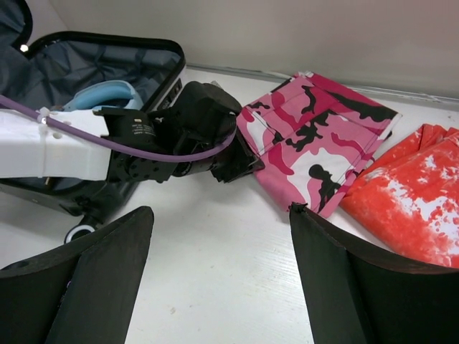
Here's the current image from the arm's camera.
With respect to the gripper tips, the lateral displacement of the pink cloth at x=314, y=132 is 162 mm to the right.
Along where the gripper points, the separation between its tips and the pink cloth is 317 mm.
